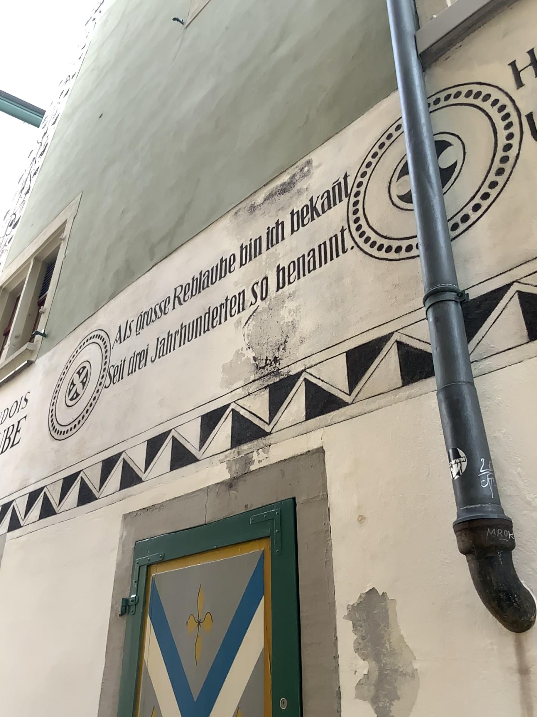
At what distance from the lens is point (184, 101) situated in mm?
4496

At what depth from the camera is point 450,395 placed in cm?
160

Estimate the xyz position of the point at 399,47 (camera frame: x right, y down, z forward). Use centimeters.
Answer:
(51, -118, 232)

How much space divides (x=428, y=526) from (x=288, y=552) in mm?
533

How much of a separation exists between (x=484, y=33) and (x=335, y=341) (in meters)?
1.24

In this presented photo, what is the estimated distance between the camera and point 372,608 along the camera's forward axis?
1.67m

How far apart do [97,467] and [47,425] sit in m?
0.88

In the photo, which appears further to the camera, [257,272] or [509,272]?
[257,272]

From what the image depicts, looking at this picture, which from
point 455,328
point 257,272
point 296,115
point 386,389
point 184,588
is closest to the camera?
point 455,328

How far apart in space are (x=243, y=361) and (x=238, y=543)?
0.75 meters

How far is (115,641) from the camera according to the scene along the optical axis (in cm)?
246

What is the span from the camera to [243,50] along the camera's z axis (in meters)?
3.92

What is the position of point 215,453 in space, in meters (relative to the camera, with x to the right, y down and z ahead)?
(-0.21, 0.42, 2.44)

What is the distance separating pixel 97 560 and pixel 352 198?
1991mm

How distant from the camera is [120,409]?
3166mm

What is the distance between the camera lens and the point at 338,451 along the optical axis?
6.44ft

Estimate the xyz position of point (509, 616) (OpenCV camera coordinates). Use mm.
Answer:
(541, 593, 1337)

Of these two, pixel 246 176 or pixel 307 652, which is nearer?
pixel 307 652

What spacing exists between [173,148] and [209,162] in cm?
76

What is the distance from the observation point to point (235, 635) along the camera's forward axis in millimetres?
1996

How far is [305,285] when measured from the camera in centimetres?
242

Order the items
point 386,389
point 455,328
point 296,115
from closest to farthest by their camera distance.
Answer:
point 455,328, point 386,389, point 296,115

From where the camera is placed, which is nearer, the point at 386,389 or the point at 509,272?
the point at 509,272
